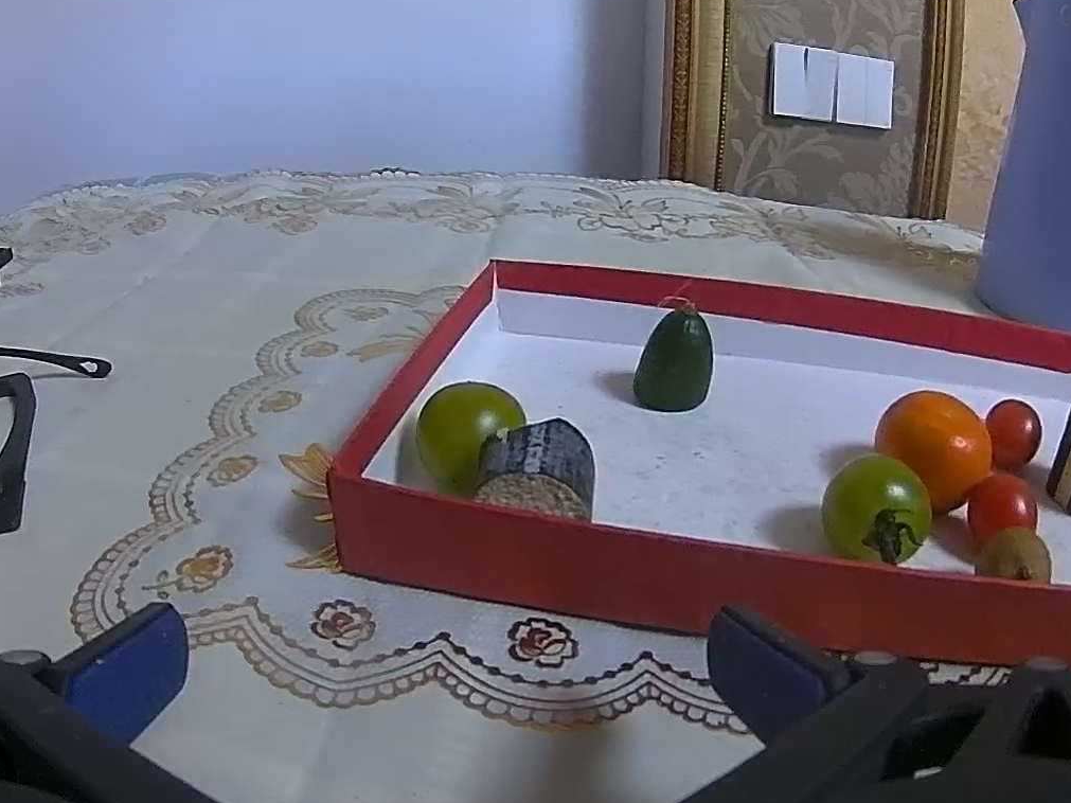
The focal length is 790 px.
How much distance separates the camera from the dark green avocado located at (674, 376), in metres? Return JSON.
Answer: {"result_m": 0.291}
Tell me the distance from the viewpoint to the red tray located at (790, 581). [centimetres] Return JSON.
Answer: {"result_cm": 17.5}
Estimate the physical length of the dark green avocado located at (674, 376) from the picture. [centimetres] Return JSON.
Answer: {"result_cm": 4.1}
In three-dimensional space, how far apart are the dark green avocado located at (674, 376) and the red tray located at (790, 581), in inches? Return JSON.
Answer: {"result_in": 5.1}
